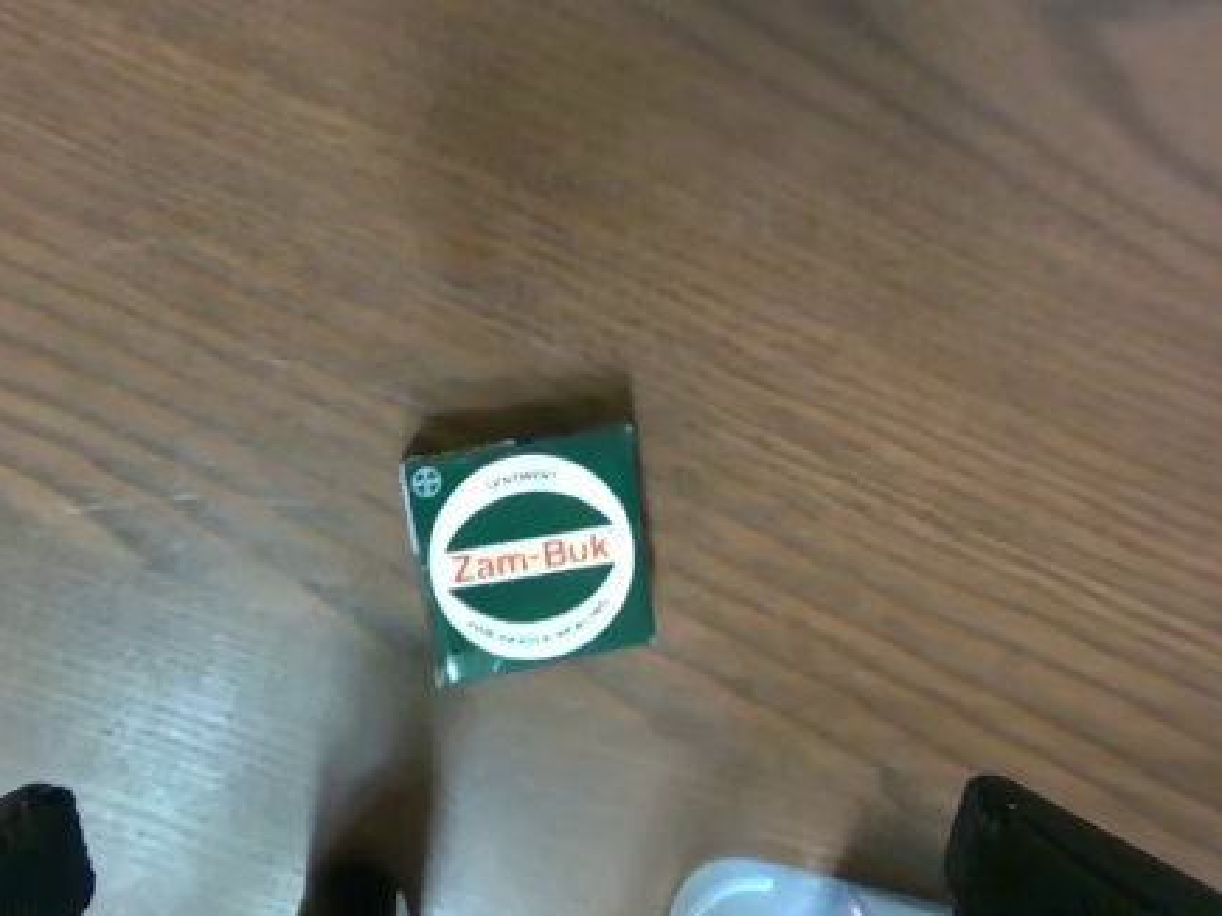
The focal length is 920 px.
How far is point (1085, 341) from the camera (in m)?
0.28
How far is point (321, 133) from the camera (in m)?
0.26
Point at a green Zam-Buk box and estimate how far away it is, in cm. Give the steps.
Location: (523, 507)
Opposite edges: (421, 573), (644, 539)
Apparent size = sqrt((644 - 421)**2 + (573 - 539)**2) = 226 px
Real size ~ 6.2 cm
Distance = focal length * real size / apparent size = 920 * 6.2 / 226 = 25.2 cm
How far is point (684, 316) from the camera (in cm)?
27.2
